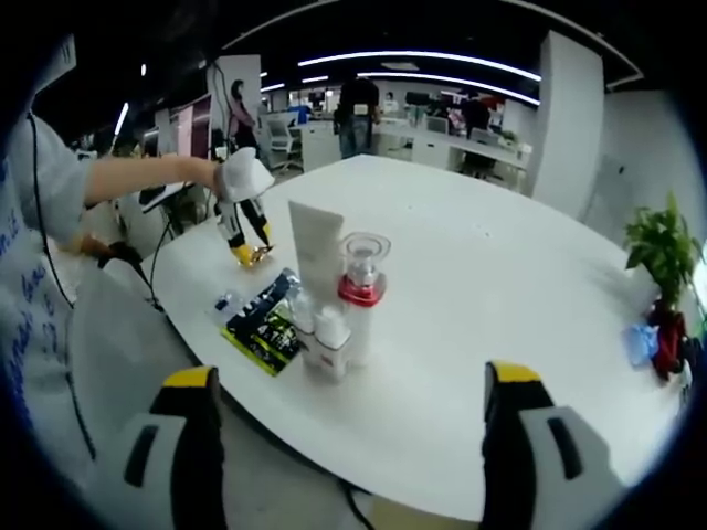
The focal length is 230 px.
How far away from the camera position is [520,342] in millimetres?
273

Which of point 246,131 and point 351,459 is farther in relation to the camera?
point 246,131

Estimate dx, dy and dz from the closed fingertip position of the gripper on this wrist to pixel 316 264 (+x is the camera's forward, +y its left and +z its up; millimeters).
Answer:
(81, 43, 54)

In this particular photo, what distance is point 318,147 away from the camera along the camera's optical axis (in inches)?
109.12

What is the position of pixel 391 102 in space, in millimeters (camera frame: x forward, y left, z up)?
(4403, -930, 3756)

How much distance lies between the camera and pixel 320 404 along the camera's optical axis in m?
0.22

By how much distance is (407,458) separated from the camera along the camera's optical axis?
0.17m

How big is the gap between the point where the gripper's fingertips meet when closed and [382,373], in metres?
0.15

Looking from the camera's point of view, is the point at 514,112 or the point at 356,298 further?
the point at 514,112

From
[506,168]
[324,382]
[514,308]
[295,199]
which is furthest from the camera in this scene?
[506,168]

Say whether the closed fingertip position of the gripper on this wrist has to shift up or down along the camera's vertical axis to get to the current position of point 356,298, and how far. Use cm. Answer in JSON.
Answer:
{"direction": "up", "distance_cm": 2.6}

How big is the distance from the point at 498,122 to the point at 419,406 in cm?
563.4

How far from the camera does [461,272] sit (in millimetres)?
407

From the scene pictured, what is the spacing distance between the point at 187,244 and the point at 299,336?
46.7 centimetres

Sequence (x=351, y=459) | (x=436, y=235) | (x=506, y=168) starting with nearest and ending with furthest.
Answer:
(x=351, y=459)
(x=436, y=235)
(x=506, y=168)

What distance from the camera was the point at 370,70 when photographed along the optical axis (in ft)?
13.43

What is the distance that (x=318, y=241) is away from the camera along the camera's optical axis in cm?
19.5

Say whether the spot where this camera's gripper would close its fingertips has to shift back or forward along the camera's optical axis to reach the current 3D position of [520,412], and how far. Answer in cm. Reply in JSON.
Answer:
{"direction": "back", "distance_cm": 7.3}

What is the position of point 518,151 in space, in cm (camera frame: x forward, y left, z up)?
(332.9, -331.7, 221.9)

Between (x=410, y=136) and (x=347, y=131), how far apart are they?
2.204ft

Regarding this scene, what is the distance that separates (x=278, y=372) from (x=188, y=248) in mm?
415

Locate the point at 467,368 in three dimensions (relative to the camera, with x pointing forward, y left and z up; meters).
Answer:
(0.253, -0.151, -0.137)

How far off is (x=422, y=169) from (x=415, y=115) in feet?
14.10

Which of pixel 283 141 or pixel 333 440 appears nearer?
pixel 333 440

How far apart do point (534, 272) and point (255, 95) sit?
4.95 meters

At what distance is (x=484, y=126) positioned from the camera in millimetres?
2842

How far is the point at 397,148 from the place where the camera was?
12.449 ft
